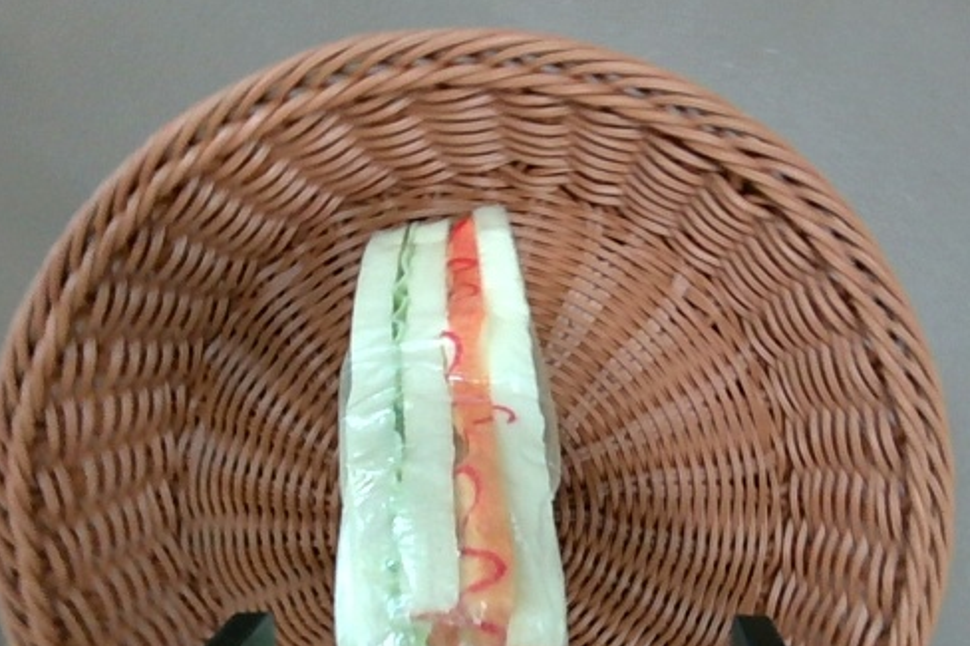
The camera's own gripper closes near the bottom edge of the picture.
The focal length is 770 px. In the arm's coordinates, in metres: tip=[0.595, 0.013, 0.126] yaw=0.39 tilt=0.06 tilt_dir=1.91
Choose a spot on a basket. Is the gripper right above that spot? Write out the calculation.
Basket: pixel (748, 390)
Spot straight below the gripper: (510, 614)
Gap right in the picture ≈ 0.078 m
Gap up in the picture ≈ 0.036 m
Picture right, in the arm's axes = (cos(yaw), sin(yaw)) = (cos(0.39), sin(0.39)) = (0.925, 0.380)
Picture up, in the arm's axes = (-sin(yaw), cos(yaw)) = (-0.380, 0.925)
Move = gap right × picture right + gap up × picture up = 0.078 × (0.925, 0.380) + 0.036 × (-0.380, 0.925) = (0.058, 0.063) m
Target = tip + move = (0.595, 0.013) + (0.058, 0.063) = (0.653, 0.076) m
Distance to move = √(0.058² + 0.063²) = 0.086 m
Lined up (within 0.02 m)? 0.086 ≥ 0.02, so no
